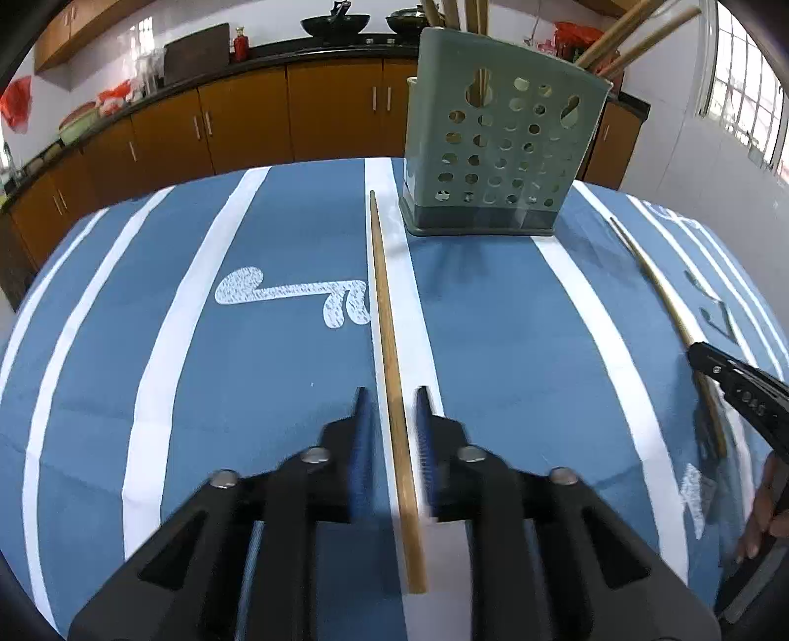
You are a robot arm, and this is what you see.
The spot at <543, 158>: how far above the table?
0.067 meters
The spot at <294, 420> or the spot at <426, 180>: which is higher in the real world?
the spot at <426, 180>
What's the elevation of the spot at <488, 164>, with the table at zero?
0.057 meters
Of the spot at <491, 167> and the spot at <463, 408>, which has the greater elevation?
the spot at <491, 167>
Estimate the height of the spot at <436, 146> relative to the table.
0.067 meters
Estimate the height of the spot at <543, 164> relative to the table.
0.063 meters
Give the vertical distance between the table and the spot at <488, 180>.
0.045 meters
